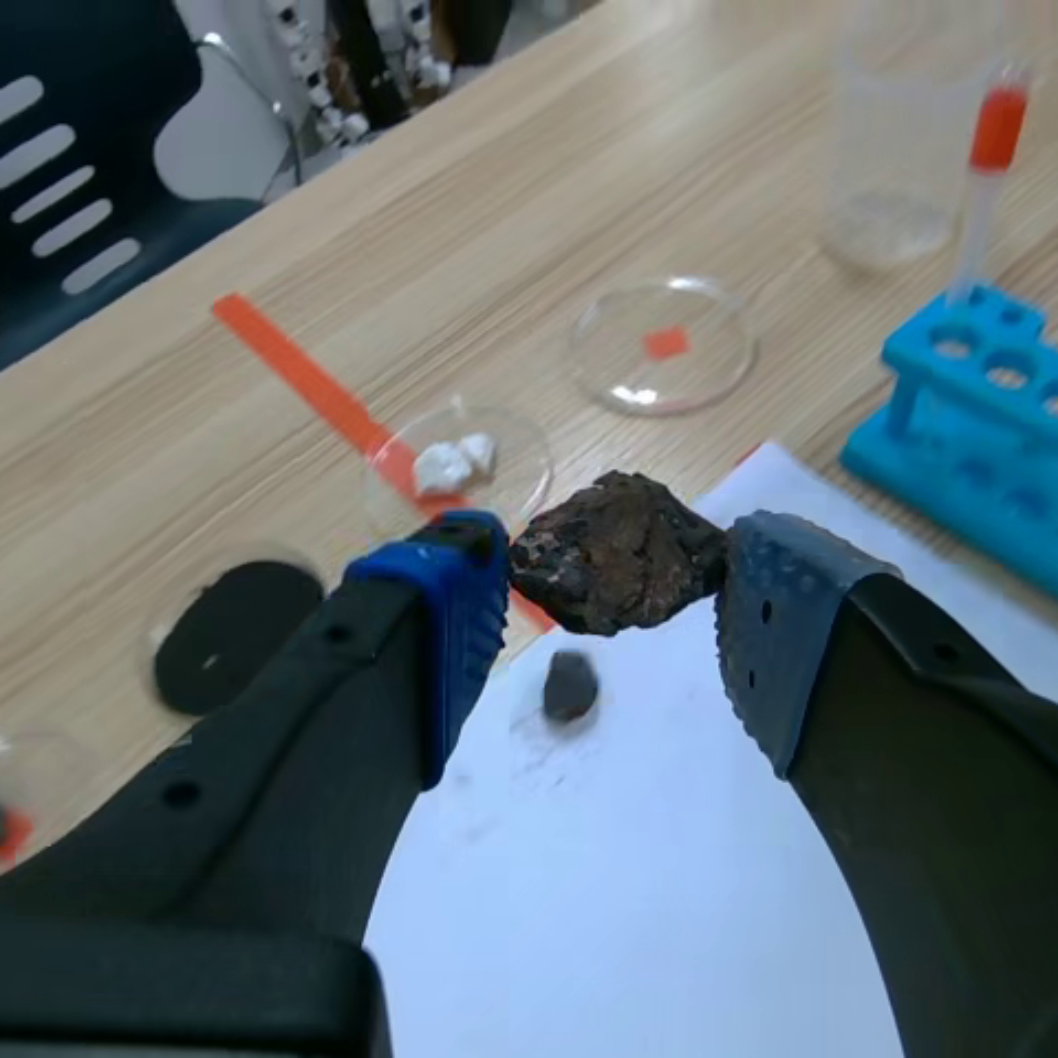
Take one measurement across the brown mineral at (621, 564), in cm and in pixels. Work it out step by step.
Real span ~ 2.6 cm
Edge pixels: (578, 492), (658, 624)
Span in the image = sqrt((658 - 578)**2 + (624 - 492)**2) = 154 px
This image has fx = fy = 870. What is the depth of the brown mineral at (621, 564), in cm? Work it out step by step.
Depth = focal length * real span / span in the image = 870 * 2.6 / 154 = 14.7 cm
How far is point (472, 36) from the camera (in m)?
1.798
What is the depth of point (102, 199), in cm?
105.2
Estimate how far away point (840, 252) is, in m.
0.454
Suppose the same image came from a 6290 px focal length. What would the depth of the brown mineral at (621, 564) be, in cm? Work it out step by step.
Depth = focal length * real span / span in the image = 6290 * 2.6 / 154 = 106.2 cm
